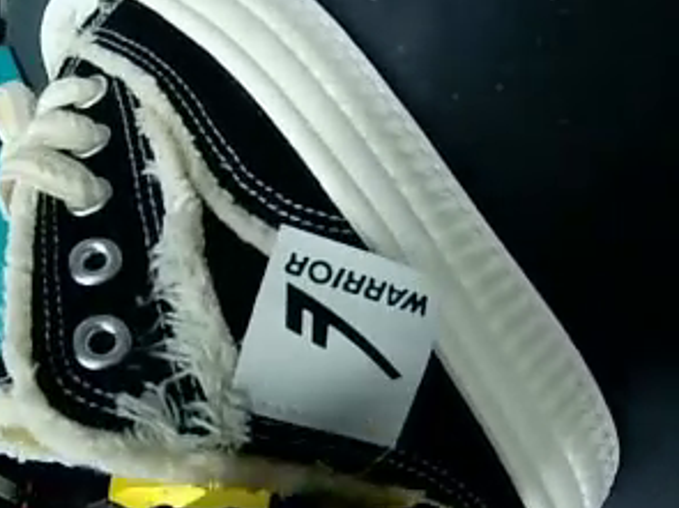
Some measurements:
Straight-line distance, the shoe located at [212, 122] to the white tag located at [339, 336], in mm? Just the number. 57
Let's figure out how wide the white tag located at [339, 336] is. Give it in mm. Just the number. 36
